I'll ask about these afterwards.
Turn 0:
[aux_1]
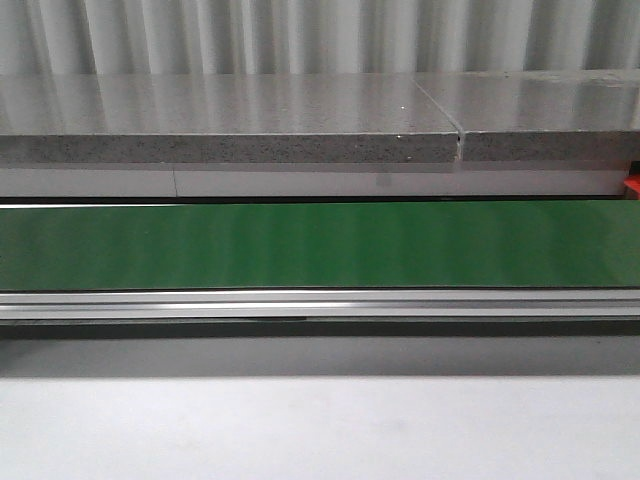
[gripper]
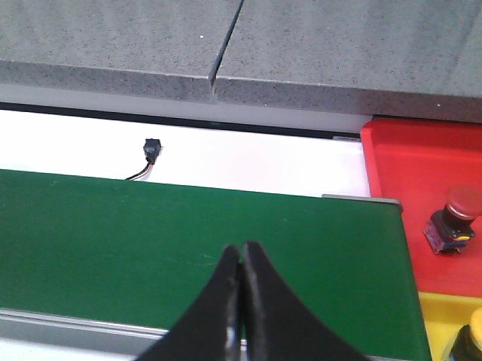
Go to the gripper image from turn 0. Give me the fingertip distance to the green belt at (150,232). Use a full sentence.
The gap from the gripper tips to the green belt at (150,232) is around 24.9 centimeters.
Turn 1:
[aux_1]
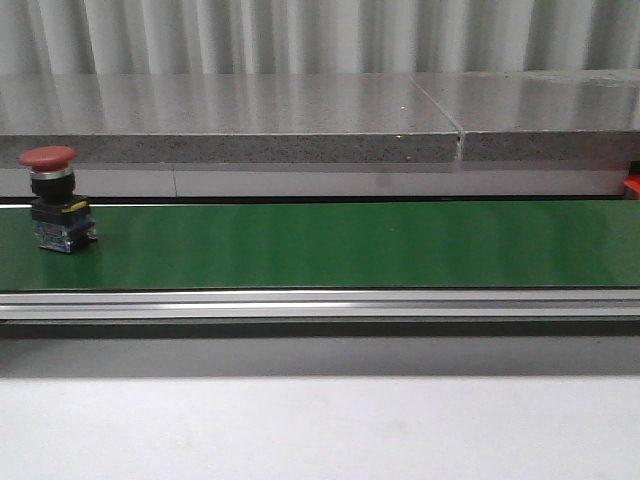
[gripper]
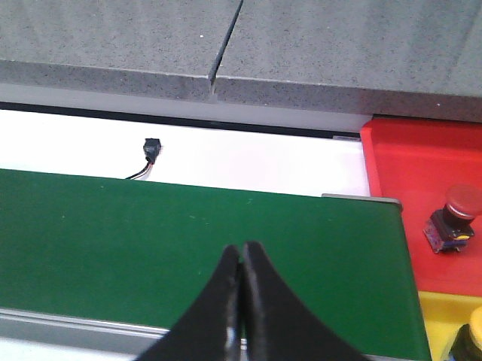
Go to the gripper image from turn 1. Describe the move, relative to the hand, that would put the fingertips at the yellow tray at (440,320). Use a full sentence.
The fingertips will meet the yellow tray at (440,320) after a gripper-frame move of 18.8 centimeters right, 18.6 centimeters down and 18.8 centimeters forward.
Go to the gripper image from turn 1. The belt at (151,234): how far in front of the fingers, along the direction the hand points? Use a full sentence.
The forward offset of the belt at (151,234) from the gripper's fingertips along the gripper's pointing direction is 20.7 centimeters.
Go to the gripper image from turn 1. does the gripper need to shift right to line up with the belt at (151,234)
no
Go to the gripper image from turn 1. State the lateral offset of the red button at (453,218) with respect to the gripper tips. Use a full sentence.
Measured left/right from the fingertips, the red button at (453,218) sits 21.2 centimeters right.
